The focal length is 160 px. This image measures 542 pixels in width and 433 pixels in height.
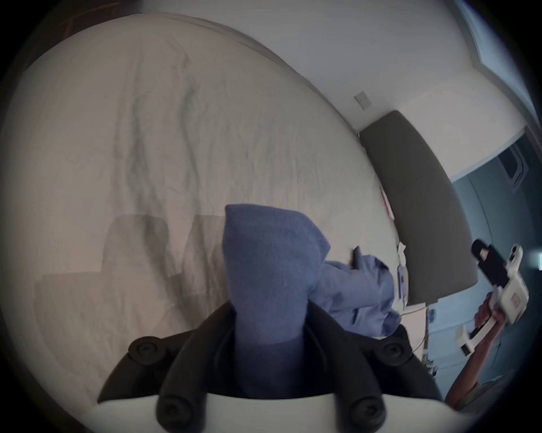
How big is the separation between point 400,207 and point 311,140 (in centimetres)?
92.5

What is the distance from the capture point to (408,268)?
70.8cm

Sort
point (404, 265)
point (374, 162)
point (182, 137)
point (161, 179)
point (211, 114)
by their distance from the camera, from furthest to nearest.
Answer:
point (374, 162) → point (404, 265) → point (211, 114) → point (182, 137) → point (161, 179)

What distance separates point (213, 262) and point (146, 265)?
53 millimetres

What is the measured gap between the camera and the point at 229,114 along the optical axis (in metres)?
0.195

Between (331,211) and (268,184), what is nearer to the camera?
(268,184)

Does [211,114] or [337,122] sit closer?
[211,114]

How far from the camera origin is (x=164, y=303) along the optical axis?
0.278 feet

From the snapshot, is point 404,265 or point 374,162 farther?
point 374,162

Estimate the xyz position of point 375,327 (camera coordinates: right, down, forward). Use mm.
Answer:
(182, 194, 199)

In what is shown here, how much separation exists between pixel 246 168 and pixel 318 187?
0.484ft

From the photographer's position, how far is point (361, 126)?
1213 millimetres

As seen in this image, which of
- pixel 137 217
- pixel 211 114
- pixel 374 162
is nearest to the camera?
pixel 137 217

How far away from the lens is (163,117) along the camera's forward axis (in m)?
0.126

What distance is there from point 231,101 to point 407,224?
1.125m

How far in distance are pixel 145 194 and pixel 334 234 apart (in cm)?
25.9

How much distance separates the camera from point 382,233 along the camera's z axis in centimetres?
51.8

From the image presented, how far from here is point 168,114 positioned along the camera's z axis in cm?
13.1

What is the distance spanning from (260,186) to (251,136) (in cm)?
8.3

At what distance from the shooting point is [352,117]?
1.146m

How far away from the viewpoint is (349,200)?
365 mm

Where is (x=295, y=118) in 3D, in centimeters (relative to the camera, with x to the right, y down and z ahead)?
(5.9, -24.2, 34.3)

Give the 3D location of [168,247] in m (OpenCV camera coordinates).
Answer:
(-0.076, 0.022, 0.101)
